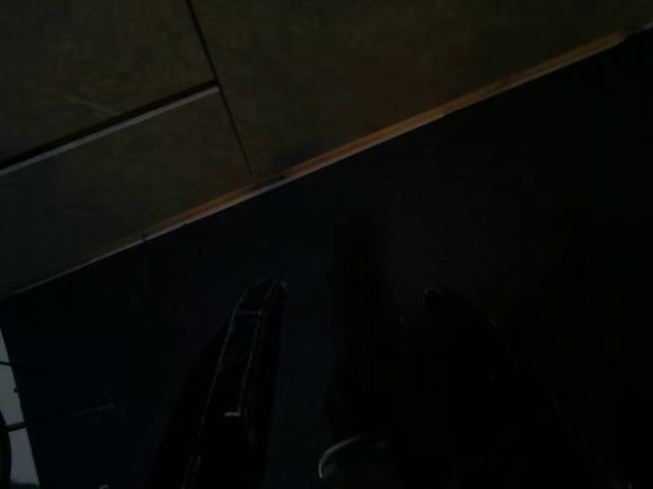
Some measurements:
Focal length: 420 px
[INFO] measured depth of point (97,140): 0.394 m
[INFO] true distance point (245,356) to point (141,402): 0.683 m
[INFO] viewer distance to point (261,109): 0.467 m
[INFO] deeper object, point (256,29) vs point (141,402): point (141,402)
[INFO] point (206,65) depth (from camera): 0.369 m
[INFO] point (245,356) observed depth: 0.075 m
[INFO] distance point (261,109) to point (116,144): 0.155 m
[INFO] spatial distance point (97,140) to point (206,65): 0.129 m
